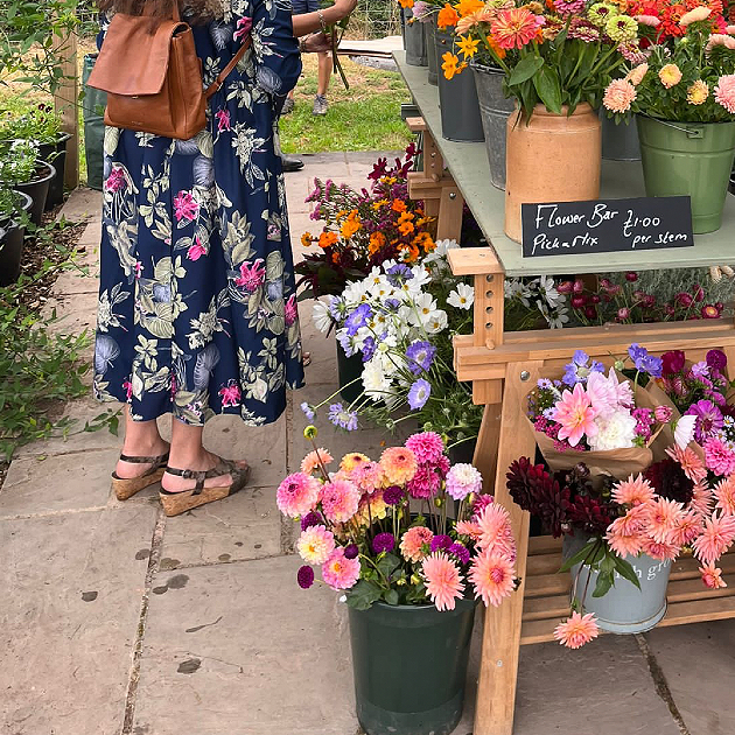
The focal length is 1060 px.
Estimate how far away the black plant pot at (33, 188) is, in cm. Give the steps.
Endpoints: (47, 162), (30, 220)
Actual size ≈ 28.5 cm
Apparent size = √((47 - 30)² + (220 - 162)²) = 60 px
Distance = focal length · actual size / apparent size = 1060 · 28.5 / 60 = 503.5 cm
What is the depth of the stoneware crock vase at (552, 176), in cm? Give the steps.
Endpoints: (516, 110), (516, 242)
Actual size ≈ 24.2 cm
Apparent size = 242 - 110 = 132 px
Distance = focal length · actual size / apparent size = 1060 · 24.2 / 132 = 194.3 cm
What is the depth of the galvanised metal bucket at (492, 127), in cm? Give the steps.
Endpoints: (482, 65), (502, 190)
Actual size ≈ 25.8 cm
Apparent size = √((502 - 482)² + (190 - 65)²) = 127 px
Distance = focal length · actual size / apparent size = 1060 · 25.8 / 127 = 215.3 cm
